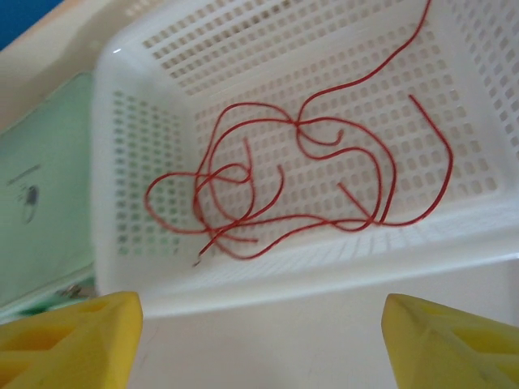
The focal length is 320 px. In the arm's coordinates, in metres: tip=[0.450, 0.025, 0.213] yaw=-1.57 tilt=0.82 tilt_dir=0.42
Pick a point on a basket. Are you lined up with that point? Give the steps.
Basket: at (199, 57)
Going straight down, the gripper lands at: (329, 295)
Error right in the image ~ -0.132 m
Error up in the image ~ 0.230 m
Image right, in the arm's axes = (cos(yaw), sin(yaw)) = (cos(-1.57), sin(-1.57)) = (0.001, -1.000)
Image up, in the arm's axes = (-sin(yaw), cos(yaw)) = (1.000, 0.001)
Move = error right * image right + error up * image up = -0.132 * (0.001, -1.000) + 0.230 * (1.000, 0.001) = (0.230, 0.132) m
Goal = tip + move = (0.450, 0.025) + (0.230, 0.132) = (0.680, 0.157) m
Distance to move = sqrt(0.230**2 + 0.132**2) = 0.265 m
Lined up (within 0.02 m)? 0.265 >= 0.02, so no
